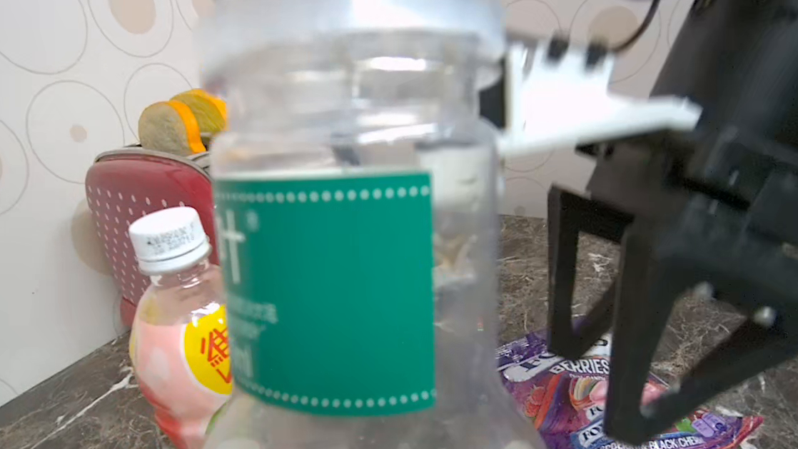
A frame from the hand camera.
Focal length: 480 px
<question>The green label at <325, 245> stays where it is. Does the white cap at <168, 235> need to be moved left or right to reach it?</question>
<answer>right</answer>
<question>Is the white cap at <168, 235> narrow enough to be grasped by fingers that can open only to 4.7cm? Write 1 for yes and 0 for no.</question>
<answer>1</answer>
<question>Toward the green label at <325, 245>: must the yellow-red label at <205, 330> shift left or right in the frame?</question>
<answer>right</answer>
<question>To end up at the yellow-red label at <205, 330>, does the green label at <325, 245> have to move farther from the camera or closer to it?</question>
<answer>farther</answer>
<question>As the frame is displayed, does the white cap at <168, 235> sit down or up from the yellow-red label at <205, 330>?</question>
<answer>up</answer>
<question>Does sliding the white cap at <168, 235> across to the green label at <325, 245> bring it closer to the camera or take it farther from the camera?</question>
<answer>closer</answer>
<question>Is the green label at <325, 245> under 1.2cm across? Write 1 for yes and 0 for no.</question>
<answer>0</answer>
